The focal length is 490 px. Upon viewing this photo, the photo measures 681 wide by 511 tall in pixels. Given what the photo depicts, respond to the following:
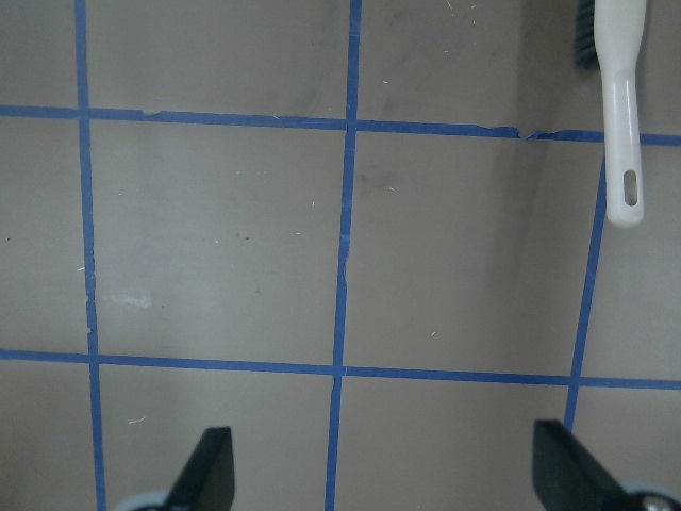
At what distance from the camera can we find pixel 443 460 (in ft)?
1.696

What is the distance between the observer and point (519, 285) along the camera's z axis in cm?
47.8

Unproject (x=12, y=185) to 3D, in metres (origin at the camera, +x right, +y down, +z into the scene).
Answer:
(-0.311, -0.068, 0.464)

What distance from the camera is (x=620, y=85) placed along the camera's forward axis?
1.261ft

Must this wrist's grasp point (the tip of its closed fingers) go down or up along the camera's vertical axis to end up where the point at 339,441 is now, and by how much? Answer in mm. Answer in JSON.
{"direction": "down", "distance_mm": 134}

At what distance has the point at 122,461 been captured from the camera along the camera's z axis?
1.712ft

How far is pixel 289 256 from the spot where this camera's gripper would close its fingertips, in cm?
32.6

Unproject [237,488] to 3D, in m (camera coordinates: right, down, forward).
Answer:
(-0.111, 0.246, 0.526)

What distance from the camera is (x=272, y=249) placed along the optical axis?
474 mm

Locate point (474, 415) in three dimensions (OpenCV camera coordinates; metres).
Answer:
(0.136, 0.162, 0.506)

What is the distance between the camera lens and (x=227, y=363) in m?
0.497

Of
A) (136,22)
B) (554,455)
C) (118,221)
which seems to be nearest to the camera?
(554,455)

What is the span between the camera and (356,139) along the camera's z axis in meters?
0.453

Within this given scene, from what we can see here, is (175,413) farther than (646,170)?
Yes

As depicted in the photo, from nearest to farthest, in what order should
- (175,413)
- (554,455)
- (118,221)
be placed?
(554,455)
(118,221)
(175,413)

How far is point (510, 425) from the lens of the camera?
1.666 ft

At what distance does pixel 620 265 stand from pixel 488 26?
256 millimetres

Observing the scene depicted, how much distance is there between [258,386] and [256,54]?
0.318 m

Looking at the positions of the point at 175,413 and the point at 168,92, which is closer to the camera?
the point at 168,92

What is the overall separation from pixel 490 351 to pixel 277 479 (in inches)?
10.25

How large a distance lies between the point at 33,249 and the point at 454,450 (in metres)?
0.467

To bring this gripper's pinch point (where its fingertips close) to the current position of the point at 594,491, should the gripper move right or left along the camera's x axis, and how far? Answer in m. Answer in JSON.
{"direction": "right", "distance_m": 0.044}

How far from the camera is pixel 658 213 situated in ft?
1.519

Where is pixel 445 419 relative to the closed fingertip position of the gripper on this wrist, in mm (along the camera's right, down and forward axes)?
(94, 109, 347)

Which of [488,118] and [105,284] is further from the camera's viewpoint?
[105,284]

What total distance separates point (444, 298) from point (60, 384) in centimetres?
40.0

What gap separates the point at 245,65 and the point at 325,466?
15.97 inches
